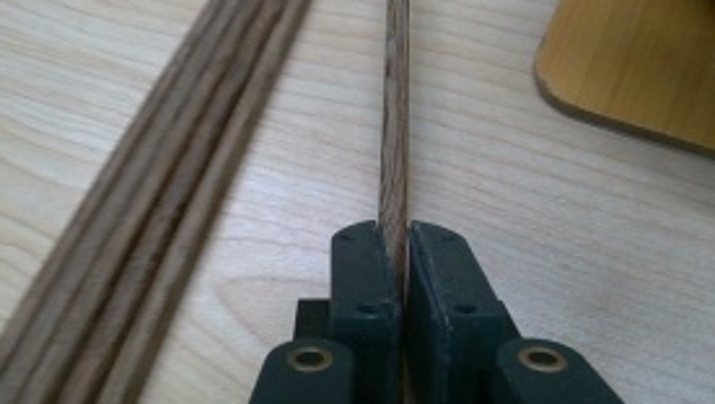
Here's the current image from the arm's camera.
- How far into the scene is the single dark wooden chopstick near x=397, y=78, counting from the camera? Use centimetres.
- 12 centimetres
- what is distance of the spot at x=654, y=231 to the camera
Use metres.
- 0.12 metres
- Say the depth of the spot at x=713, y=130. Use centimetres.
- 12 centimetres
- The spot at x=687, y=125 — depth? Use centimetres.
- 13 centimetres
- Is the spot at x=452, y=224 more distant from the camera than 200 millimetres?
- nope
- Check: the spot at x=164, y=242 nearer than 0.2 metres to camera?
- yep
